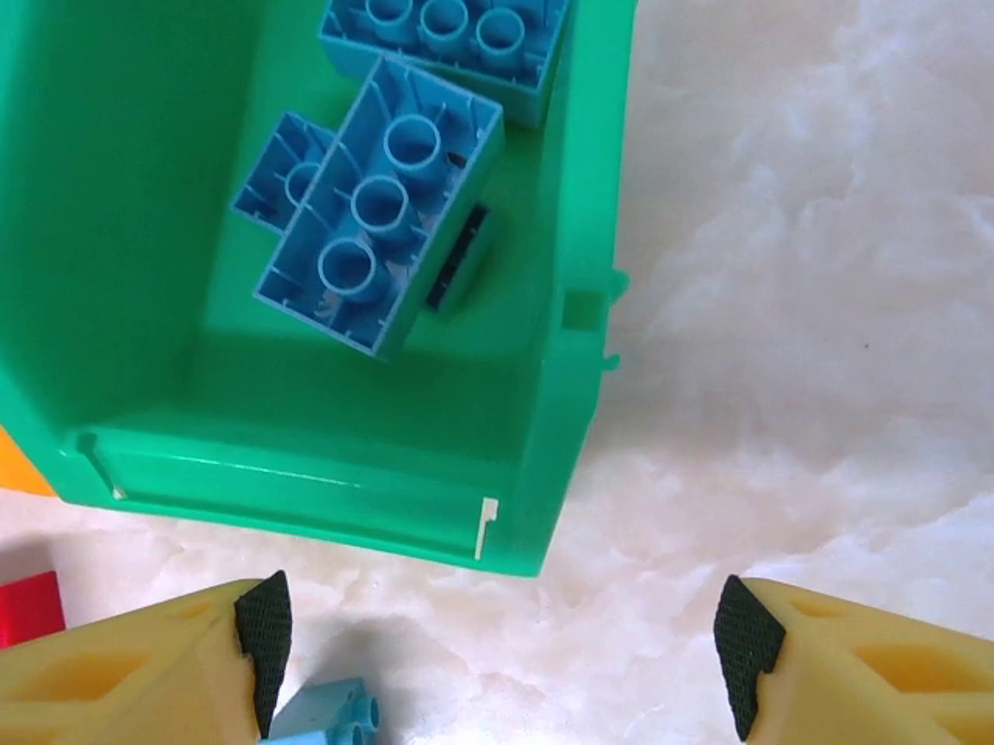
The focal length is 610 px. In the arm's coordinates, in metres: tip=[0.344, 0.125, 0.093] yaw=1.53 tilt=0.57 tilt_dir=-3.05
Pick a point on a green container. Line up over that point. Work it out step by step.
Green container: pixel (160, 395)
Spot straight below the gripper: (516, 558)
Error right in the picture ~ -0.101 m
Error up in the picture ~ 0.040 m
Picture right, in the arm's axes = (cos(yaw), sin(yaw)) = (cos(1.53), sin(1.53)) = (0.041, 0.999)
Picture up, in the arm's axes = (-sin(yaw), cos(yaw)) = (-0.999, 0.041)
Move = error right * picture right + error up * picture up = -0.101 * (0.041, 0.999) + 0.040 * (-0.999, 0.041) = (-0.044, -0.099) m
New position = tip + move = (0.344, 0.125) + (-0.044, -0.099) = (0.300, 0.026) m
Distance to move = sqrt((-0.044)**2 + (-0.099)**2) = 0.108 m
Lined up to begin with (within 0.02 m)? 0.108 >= 0.02, so no
